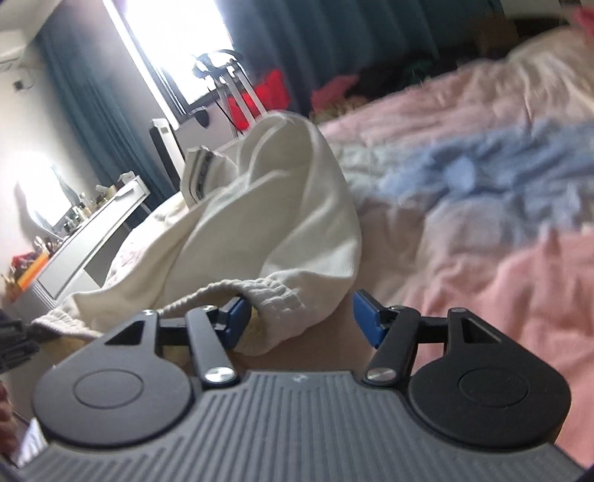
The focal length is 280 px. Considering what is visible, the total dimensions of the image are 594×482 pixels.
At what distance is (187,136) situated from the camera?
1927 millimetres

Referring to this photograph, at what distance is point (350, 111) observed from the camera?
3.875ft

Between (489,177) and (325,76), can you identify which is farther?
(325,76)

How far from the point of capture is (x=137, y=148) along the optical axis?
196.2 cm

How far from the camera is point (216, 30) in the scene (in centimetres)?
145.7

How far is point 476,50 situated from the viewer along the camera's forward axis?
112.6 cm

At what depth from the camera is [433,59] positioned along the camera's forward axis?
106.8 cm

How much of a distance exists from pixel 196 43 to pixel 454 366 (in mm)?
2206

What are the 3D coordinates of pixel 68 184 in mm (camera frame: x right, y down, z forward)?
(-1985, -431, 1678)

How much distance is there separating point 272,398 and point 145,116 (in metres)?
2.468

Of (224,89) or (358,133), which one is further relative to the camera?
(224,89)

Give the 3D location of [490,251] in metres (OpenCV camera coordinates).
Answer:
(0.147, 0.012, 0.181)

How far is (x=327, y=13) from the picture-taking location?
1255 mm

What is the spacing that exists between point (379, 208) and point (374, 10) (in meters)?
1.644

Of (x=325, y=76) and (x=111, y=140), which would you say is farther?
(x=111, y=140)

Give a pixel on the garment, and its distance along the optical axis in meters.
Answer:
(267, 222), 0.284 meters

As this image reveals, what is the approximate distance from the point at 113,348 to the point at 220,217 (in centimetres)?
22.5

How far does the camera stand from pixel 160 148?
1.109 metres
